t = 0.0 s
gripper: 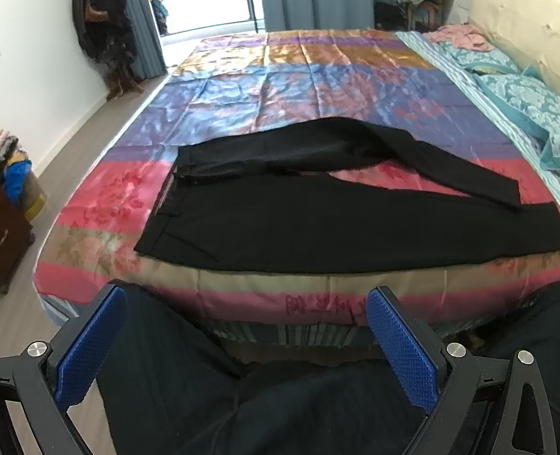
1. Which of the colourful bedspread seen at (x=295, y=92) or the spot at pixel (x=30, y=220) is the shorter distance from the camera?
the colourful bedspread seen at (x=295, y=92)
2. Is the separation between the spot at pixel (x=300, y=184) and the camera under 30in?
yes
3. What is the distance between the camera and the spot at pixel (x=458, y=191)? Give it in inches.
20.1in
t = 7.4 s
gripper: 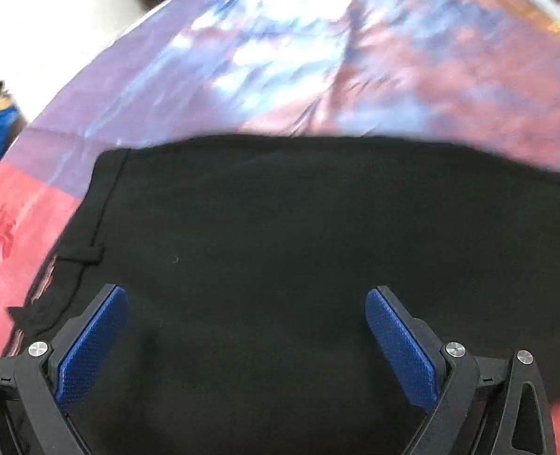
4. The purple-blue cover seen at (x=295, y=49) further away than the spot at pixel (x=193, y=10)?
no
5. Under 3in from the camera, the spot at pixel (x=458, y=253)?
no
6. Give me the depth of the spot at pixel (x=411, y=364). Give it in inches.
3.0in
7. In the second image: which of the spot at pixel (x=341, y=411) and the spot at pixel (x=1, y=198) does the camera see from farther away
the spot at pixel (x=1, y=198)
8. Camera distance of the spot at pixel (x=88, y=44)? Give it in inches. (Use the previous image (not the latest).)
62.0in
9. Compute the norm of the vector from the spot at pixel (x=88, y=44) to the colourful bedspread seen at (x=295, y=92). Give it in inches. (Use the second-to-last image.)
79.6in
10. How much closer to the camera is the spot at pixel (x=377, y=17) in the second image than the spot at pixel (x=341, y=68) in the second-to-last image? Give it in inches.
26.8in
